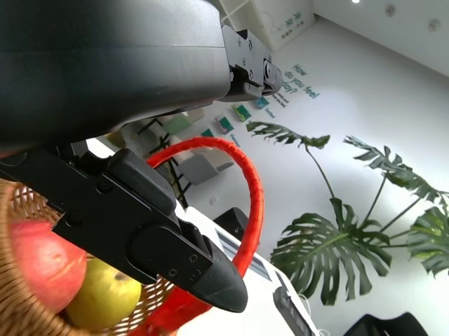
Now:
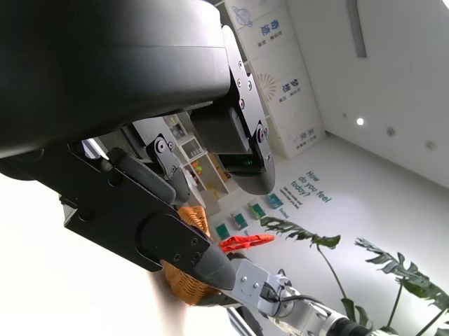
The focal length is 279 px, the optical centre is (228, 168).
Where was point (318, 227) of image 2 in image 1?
[305, 125]
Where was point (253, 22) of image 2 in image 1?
out of view
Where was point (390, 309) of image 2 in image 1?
[372, 200]
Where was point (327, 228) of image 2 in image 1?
[315, 126]
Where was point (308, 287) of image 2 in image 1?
[296, 186]
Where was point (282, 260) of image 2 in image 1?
[270, 161]
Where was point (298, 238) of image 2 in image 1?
[287, 142]
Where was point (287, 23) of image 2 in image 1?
out of view
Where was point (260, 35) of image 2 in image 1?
out of view
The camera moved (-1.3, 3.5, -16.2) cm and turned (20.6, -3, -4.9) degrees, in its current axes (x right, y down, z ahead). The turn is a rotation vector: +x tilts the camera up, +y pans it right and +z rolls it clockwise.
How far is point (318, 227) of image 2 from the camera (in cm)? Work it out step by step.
Same point in image 1: (305, 125)
Lens distortion: small
Corrected for the turn = (305, 125) rotated by (-20.6, 3, 4.9) degrees = (321, 234)
Disparity in y = 234 - 227 = 7 px, too small to triangulate
Depth by eye ~ 327.1 cm
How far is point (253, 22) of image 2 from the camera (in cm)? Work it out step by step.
Same point in image 1: out of view, so can't triangulate
Depth by eye ~ 369.4 cm
